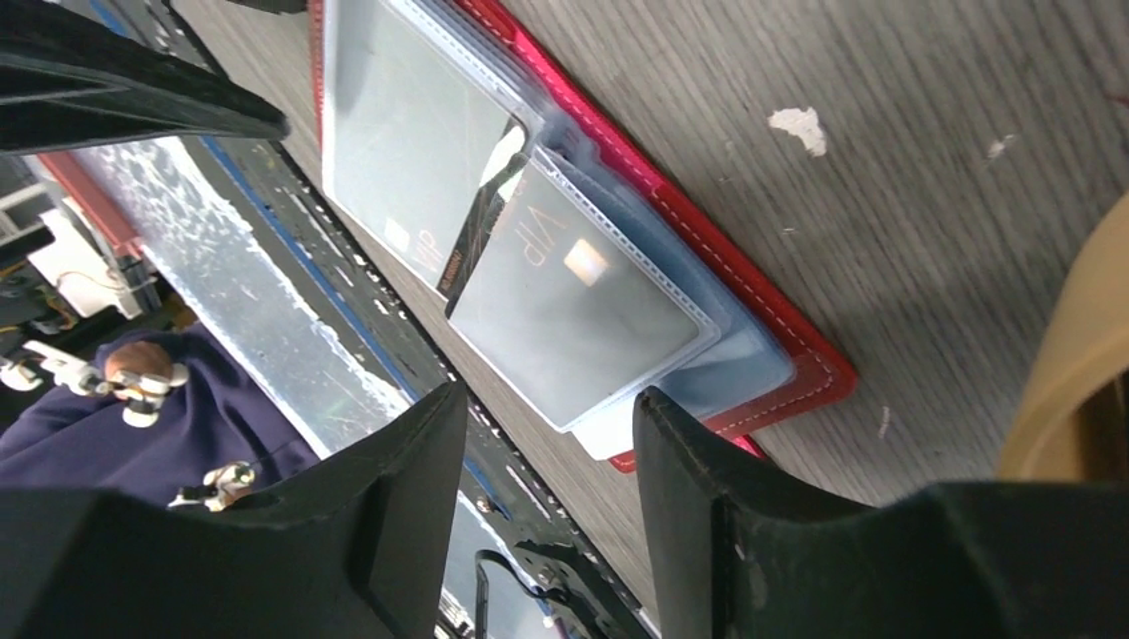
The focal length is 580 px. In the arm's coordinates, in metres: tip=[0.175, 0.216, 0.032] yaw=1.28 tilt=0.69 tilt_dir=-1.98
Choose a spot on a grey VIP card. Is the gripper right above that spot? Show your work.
Grey VIP card: at (570, 318)
Going straight down, the gripper lands at: (574, 368)
Offset right in the image ≈ -0.001 m
Offset up in the image ≈ 0.018 m
Image right, in the arm's axes = (cos(yaw), sin(yaw)) = (cos(1.28), sin(1.28)) = (0.287, 0.958)
Image up, in the arm's axes = (-sin(yaw), cos(yaw)) = (-0.958, 0.287)
Move = offset right × image right + offset up × image up = -0.001 × (0.287, 0.958) + 0.018 × (-0.958, 0.287) = (-0.018, 0.004) m
Target = tip + move = (0.175, 0.216) + (-0.018, 0.004) = (0.157, 0.220) m
Distance to move = √((-0.018)² + 0.004²) = 0.018 m
Lined up (within 0.02 m)? 0.018 < 0.02, so yes
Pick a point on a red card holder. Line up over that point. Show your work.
Red card holder: at (820, 385)
Going straight down, the gripper lands at: (574, 368)
Offset right in the image ≈ 0.056 m
Offset up in the image ≈ 0.026 m, ignoring height (the point only appears below the landing spot because of the viewpoint)
Image right, in the arm's axes = (cos(yaw), sin(yaw)) = (cos(1.28), sin(1.28)) = (0.287, 0.958)
Image up, in the arm's axes = (-sin(yaw), cos(yaw)) = (-0.958, 0.287)
Move = offset right × image right + offset up × image up = 0.056 × (0.287, 0.958) + 0.026 × (-0.958, 0.287) = (-0.009, 0.061) m
Target = tip + move = (0.175, 0.216) + (-0.009, 0.061) = (0.166, 0.277) m
Distance to move = √((-0.009)² + 0.061²) = 0.062 m
Already lined up (within 0.02 m)? 0.062 ≥ 0.02, so no
